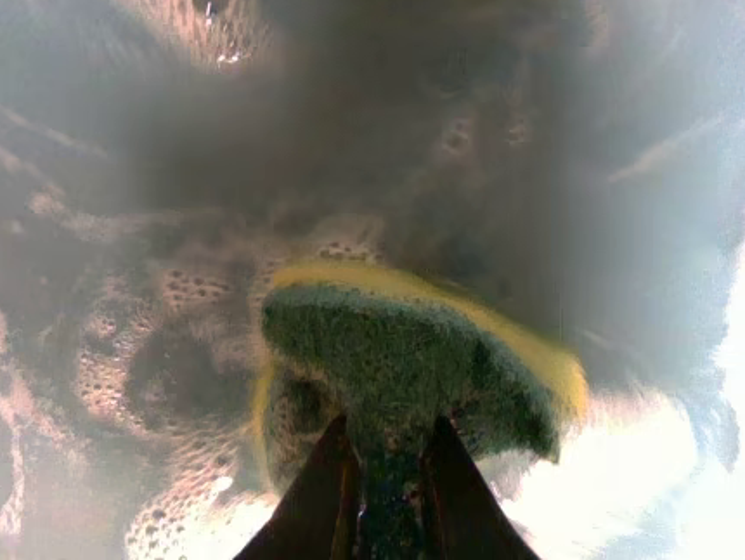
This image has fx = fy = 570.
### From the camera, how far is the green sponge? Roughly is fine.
9 centimeters

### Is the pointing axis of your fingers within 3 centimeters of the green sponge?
Yes

